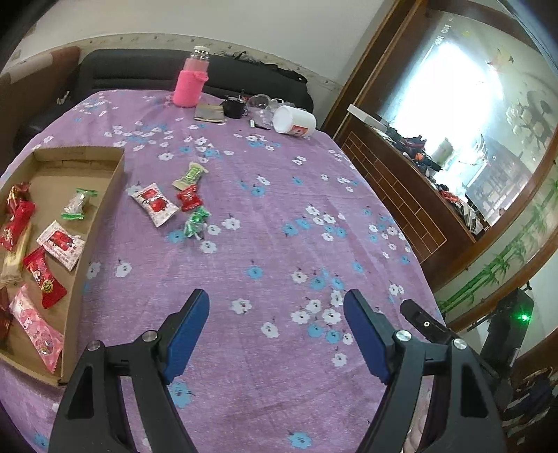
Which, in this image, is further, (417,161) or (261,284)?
(417,161)

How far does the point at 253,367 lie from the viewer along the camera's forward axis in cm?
17.4

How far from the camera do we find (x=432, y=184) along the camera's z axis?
0.828m

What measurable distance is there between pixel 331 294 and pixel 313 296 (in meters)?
0.029

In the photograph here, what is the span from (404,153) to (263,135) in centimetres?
86.1

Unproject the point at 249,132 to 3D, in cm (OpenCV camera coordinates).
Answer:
(-7.0, -26.5, 50.9)

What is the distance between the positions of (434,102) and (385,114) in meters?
0.417

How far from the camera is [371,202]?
0.500 meters

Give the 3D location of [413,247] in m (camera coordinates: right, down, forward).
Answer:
(0.671, 0.064, 0.900)

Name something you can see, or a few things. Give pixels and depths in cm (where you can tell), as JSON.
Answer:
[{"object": "purple cloth", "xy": [279, 244], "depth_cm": 29.4}, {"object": "brown cardboard tray", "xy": [87, 251]}]

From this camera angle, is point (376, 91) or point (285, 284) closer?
point (285, 284)

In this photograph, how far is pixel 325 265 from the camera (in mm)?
303

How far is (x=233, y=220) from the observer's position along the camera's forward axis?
0.949 feet

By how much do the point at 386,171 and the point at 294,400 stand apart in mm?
1162

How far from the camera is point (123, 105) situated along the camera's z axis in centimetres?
38.1

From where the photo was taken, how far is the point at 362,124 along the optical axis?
1.213m

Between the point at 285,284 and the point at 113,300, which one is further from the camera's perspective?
the point at 285,284

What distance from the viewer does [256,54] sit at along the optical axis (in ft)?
3.983
